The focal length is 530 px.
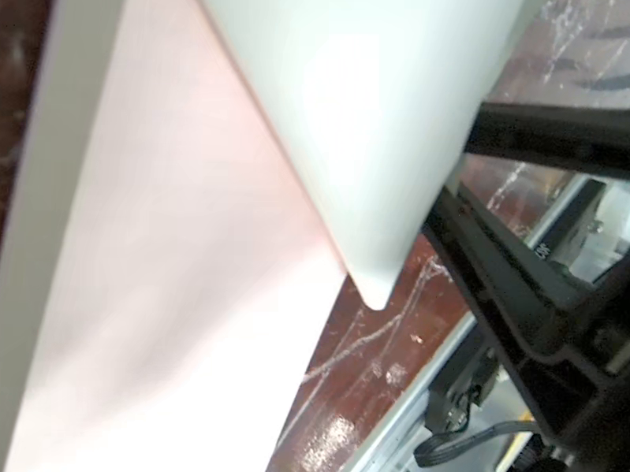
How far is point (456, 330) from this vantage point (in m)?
0.337

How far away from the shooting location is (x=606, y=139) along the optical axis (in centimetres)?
12.3

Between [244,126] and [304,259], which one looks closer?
[244,126]

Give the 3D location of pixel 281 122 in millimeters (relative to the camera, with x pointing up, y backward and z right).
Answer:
(18, -90, -6)

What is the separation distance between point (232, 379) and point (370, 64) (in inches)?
2.92

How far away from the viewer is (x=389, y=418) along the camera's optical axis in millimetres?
310

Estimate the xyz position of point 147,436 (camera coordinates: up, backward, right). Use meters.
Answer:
(-0.040, -0.109, -0.035)

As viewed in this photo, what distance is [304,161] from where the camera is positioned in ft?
0.326

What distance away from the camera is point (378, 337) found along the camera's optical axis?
0.783ft

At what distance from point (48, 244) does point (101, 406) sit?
1.40 inches

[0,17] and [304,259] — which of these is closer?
[0,17]

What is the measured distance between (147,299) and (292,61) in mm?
44

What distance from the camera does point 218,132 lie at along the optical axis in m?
0.083

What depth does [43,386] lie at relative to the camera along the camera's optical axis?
77mm

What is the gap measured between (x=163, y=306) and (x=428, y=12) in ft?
0.208

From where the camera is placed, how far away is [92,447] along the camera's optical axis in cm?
9.4

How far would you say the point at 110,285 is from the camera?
0.080m

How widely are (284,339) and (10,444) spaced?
0.252ft

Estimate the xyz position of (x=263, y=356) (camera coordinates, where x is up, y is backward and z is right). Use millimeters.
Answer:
(-28, -137, -14)

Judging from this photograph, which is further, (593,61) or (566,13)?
(593,61)

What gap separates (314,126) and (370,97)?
0.011 metres

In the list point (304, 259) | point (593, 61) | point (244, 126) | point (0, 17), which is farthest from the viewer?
point (593, 61)

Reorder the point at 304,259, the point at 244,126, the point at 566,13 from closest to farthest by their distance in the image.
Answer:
the point at 244,126 → the point at 304,259 → the point at 566,13
